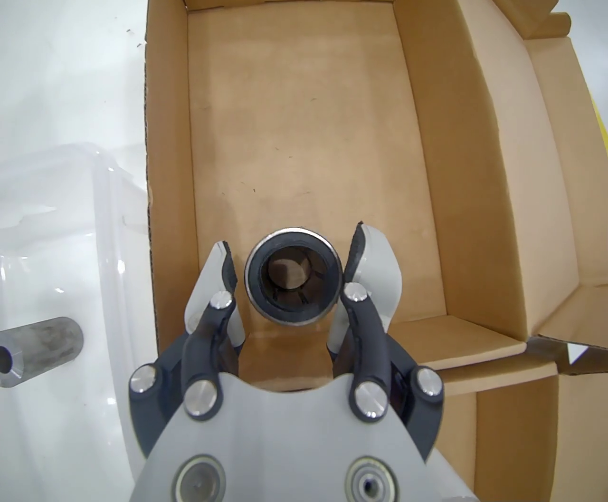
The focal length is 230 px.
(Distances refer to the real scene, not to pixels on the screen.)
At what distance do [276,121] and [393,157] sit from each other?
0.11 meters

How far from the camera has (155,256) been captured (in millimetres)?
122

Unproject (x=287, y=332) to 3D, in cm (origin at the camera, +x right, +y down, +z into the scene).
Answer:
(-0.8, 7.3, 17.9)

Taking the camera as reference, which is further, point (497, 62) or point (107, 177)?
point (107, 177)

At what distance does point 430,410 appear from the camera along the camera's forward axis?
6.1 cm

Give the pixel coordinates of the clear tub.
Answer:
(57, 213)

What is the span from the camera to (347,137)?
196 millimetres

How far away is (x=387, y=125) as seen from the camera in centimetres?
19.8

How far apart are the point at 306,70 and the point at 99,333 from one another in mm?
287

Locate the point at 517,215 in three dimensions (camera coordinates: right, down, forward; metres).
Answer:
(0.133, -0.015, 0.128)

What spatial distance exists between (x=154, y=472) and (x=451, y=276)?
0.21 metres

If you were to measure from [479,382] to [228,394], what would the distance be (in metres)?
0.14

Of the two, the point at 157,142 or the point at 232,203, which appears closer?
the point at 157,142

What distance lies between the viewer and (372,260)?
0.324ft

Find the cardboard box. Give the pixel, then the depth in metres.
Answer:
[304, 119], 0.195 metres

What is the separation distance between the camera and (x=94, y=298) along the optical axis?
7.10 inches

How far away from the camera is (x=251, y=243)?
0.608 feet

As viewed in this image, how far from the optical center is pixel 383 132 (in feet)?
0.65

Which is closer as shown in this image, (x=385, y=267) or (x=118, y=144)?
(x=385, y=267)
